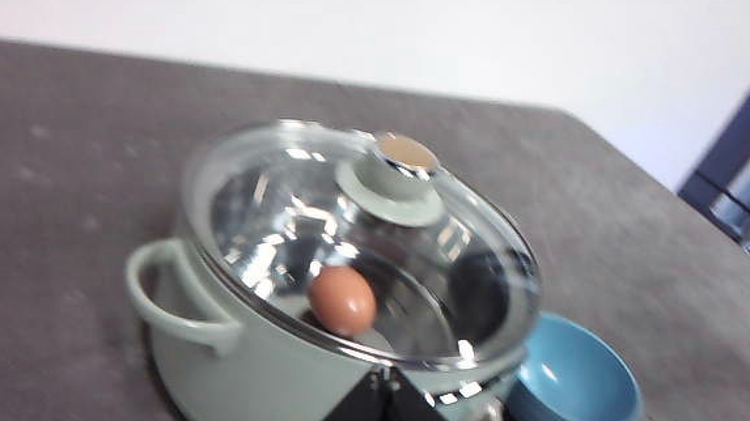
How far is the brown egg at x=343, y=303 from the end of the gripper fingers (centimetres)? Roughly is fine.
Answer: about 27 centimetres
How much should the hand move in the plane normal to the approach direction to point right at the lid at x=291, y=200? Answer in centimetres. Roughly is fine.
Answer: 7 centimetres left and 4 centimetres down
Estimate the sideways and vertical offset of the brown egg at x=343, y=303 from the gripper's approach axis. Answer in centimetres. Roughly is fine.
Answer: 3 centimetres left and 9 centimetres down
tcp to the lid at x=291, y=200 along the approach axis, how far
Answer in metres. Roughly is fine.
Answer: about 0.31 metres
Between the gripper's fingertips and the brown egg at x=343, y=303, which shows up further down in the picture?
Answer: the gripper's fingertips
